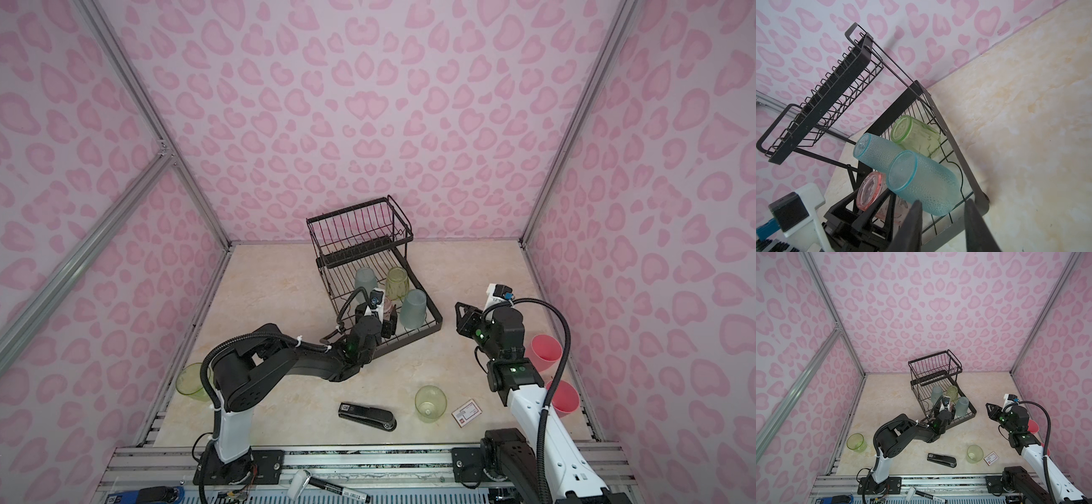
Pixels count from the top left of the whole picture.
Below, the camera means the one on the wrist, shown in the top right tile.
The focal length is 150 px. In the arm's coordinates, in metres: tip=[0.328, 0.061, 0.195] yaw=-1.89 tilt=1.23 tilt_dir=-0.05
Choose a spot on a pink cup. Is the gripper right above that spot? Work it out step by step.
Pink cup: at (869, 191)
Spot straight below the gripper: (1021, 233)
Error right in the picture ≈ -0.212 m
Error up in the picture ≈ 0.056 m
Picture right, in the arm's axes = (cos(yaw), sin(yaw)) = (cos(-1.89), sin(-1.89)) = (-0.314, -0.949)
Picture up, in the arm's axes = (-sin(yaw), cos(yaw)) = (0.949, -0.314)
Move = error right × picture right + error up × picture up = -0.212 × (-0.314, -0.949) + 0.056 × (0.949, -0.314) = (0.120, 0.184) m
New position = tip + move = (0.328, 0.061) + (0.120, 0.184) = (0.448, 0.245) m
Distance to move = √(0.120² + 0.184²) = 0.220 m
Lined up (within 0.02 m)? 0.220 ≥ 0.02, so no
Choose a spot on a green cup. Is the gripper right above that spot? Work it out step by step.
Green cup: at (916, 136)
Spot straight below the gripper: (1021, 233)
Error right in the picture ≈ -0.133 m
Error up in the picture ≈ 0.150 m
Picture right, in the arm's axes = (cos(yaw), sin(yaw)) = (cos(-1.89), sin(-1.89)) = (-0.314, -0.949)
Picture up, in the arm's axes = (-sin(yaw), cos(yaw)) = (0.949, -0.314)
Move = error right × picture right + error up × picture up = -0.133 × (-0.314, -0.949) + 0.150 × (0.949, -0.314) = (0.184, 0.079) m
New position = tip + move = (0.328, 0.061) + (0.184, 0.079) = (0.512, 0.140) m
Distance to move = √(0.184² + 0.079²) = 0.200 m
Lined up (within 0.02 m)? 0.200 ≥ 0.02, so no
